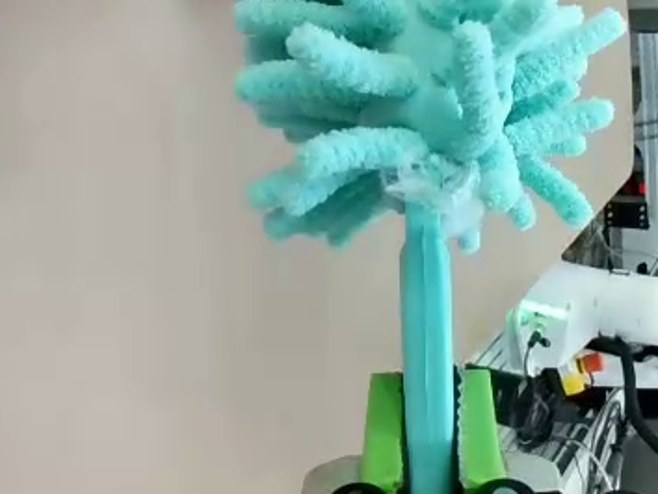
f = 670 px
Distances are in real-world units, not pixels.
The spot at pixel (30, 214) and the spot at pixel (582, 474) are 47 in apart.
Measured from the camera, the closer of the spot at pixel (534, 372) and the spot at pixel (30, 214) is the spot at pixel (30, 214).
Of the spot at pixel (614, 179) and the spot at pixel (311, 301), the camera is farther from the spot at pixel (614, 179).
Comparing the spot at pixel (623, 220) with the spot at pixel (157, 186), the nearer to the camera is the spot at pixel (157, 186).
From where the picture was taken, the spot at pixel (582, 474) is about 47 in away.
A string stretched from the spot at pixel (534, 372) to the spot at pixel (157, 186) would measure 37 in.
